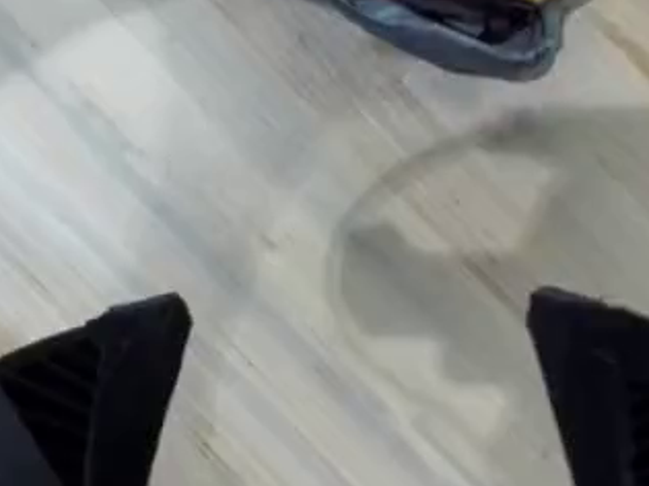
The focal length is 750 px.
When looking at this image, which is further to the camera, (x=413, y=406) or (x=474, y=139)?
(x=413, y=406)

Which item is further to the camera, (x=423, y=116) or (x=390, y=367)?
(x=390, y=367)

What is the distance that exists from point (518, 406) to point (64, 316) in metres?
0.286

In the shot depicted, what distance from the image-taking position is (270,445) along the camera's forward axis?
1.542ft

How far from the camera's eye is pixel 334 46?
419 mm

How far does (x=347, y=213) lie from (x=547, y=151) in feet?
0.379

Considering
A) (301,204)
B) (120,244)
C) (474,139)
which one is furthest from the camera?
(120,244)

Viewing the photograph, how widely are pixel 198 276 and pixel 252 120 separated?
10.0 centimetres

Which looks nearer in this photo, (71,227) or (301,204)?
(301,204)

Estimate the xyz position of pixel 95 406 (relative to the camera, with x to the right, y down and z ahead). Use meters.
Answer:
(-0.043, 0.031, 0.145)

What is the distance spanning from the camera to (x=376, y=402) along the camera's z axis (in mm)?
450

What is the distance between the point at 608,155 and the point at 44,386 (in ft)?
1.084

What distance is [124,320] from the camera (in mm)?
170

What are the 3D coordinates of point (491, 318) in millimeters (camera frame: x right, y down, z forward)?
(95, 43, 426)

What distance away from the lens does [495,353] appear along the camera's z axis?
1.409 ft

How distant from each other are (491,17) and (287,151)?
5.41 inches

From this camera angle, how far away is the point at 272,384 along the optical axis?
1.517ft

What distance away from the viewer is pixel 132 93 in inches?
17.68

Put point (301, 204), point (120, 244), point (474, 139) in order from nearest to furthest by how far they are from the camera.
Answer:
point (474, 139)
point (301, 204)
point (120, 244)

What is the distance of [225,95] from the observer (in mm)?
437

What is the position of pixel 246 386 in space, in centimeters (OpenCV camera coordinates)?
(-4.8, 8.9, 46.6)

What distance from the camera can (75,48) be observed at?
452 mm
